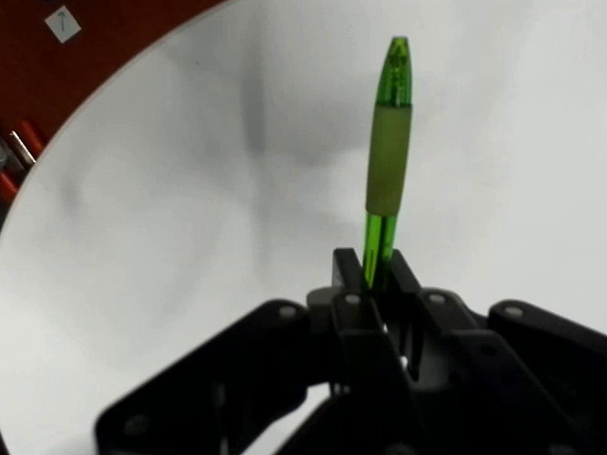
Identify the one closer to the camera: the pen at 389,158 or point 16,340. The pen at 389,158.
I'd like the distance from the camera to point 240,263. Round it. Around 0.29 m.
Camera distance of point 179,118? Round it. Around 0.25 m.
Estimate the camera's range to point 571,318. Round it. Around 0.31 m.
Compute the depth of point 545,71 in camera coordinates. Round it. Around 0.25 m.
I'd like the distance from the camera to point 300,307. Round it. Around 0.12 m.
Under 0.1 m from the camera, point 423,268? No.
